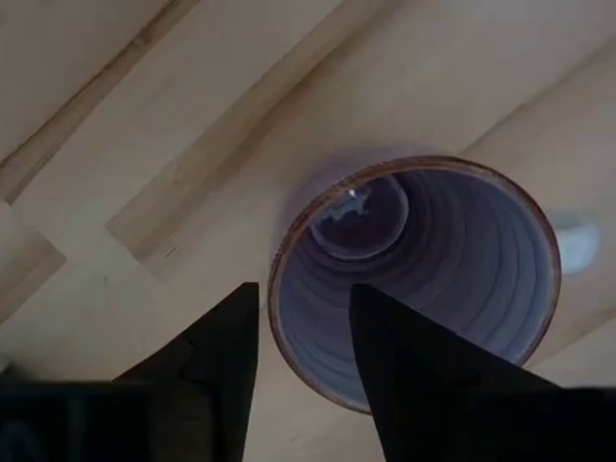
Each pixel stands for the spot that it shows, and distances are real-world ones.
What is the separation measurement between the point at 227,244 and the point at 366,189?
7.9 centimetres

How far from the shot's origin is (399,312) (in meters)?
0.087

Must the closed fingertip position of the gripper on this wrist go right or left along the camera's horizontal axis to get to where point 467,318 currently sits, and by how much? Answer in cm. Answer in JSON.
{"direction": "right", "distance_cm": 5.5}

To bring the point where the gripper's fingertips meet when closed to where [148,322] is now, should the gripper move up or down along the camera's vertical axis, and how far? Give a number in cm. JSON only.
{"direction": "down", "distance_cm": 3.4}

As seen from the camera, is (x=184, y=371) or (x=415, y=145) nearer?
(x=184, y=371)

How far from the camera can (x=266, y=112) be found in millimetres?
203

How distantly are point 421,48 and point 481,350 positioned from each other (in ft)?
0.547

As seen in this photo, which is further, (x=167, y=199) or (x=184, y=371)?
(x=167, y=199)

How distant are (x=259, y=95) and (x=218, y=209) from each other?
0.203 ft

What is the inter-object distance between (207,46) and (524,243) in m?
0.156

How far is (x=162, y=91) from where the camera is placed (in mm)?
197

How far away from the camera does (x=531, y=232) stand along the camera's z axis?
13.0cm

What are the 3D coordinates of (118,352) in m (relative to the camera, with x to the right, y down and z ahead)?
(-0.116, 0.074, 0.243)

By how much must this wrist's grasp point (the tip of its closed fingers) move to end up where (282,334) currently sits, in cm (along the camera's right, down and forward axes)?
(-0.8, 1.0, 1.2)

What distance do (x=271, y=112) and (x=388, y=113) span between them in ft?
0.187

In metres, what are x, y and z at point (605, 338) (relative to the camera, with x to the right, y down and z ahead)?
(0.174, 0.063, 0.257)

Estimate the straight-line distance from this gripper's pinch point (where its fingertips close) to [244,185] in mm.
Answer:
118

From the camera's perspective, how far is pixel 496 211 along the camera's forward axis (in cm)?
14.4

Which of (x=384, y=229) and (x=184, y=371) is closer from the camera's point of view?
(x=184, y=371)

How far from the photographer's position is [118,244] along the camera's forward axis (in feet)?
0.724

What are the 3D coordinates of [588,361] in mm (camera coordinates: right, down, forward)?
(168, 78, 262)

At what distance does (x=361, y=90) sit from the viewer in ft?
0.665

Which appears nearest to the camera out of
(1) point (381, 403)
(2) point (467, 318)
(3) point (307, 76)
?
(1) point (381, 403)

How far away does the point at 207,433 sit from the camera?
0.054 metres

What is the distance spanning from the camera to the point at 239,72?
0.196 meters

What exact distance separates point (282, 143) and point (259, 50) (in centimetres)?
4.4

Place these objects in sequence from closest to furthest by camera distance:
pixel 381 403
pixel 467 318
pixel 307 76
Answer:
pixel 381 403, pixel 467 318, pixel 307 76
